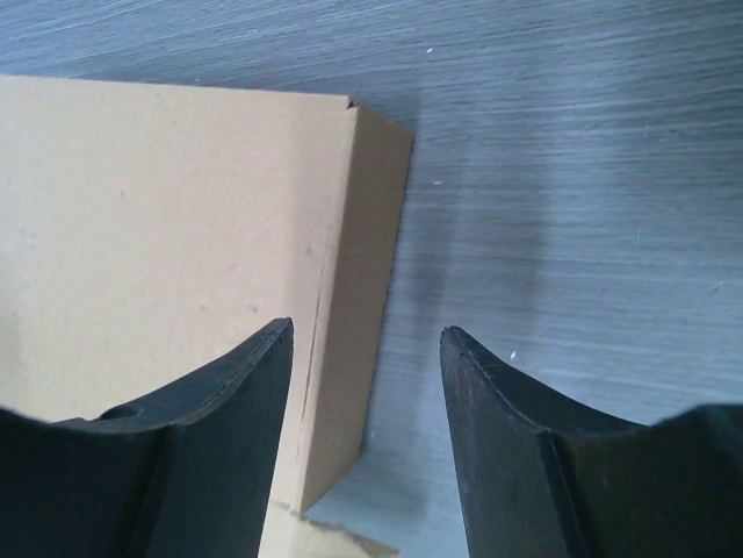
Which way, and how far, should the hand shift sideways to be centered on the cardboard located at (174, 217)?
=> Left by 93 mm.
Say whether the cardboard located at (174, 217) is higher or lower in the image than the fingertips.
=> Higher.
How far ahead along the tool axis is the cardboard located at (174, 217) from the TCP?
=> 80 mm.
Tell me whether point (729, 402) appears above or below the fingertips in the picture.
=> Below.
